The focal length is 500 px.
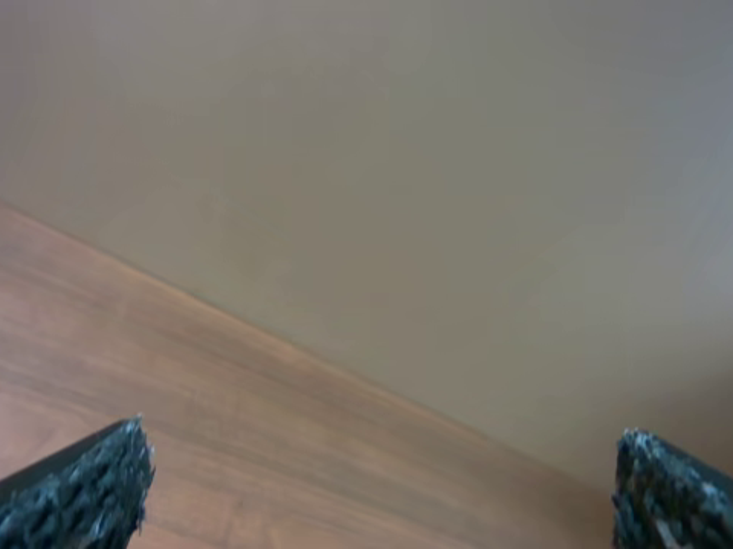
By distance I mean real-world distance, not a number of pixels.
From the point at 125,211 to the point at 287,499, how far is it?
1.321 ft

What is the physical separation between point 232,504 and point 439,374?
1.269 feet

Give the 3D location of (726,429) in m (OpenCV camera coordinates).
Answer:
(0.626, 0.270, 0.823)

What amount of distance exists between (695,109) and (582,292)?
10.95 inches

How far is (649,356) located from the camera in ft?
2.49

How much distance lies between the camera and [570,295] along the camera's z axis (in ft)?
2.33

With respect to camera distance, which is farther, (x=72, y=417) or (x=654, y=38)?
(x=654, y=38)

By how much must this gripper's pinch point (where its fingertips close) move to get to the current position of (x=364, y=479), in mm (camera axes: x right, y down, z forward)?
(-6, 200, 467)

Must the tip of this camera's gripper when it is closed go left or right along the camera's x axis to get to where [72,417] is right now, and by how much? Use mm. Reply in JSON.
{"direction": "left", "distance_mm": 255}

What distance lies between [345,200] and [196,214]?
0.624 feet

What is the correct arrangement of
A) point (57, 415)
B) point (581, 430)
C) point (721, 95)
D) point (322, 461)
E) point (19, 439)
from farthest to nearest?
point (581, 430), point (721, 95), point (322, 461), point (57, 415), point (19, 439)

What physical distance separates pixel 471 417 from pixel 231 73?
600 mm

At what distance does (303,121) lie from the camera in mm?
600

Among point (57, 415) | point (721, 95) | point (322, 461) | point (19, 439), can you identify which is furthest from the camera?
point (721, 95)

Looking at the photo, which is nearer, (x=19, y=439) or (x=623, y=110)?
(x=19, y=439)

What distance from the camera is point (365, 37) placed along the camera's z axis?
565 mm

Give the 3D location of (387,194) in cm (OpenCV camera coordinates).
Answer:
(2.7, -10.3, 63.9)

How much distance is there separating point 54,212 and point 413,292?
469 mm

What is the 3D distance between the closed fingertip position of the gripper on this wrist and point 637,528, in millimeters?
48

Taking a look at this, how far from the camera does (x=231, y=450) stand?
494 mm

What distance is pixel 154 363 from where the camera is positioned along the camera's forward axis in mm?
537

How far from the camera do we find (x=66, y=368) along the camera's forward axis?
0.47 metres

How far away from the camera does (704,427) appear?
2.691 feet

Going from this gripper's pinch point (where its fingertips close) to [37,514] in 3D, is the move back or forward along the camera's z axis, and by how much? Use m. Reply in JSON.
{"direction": "back", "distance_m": 0.027}

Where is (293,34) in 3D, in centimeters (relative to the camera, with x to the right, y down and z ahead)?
(-8.1, -27.1, 56.1)

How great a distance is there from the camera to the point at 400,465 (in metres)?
0.62
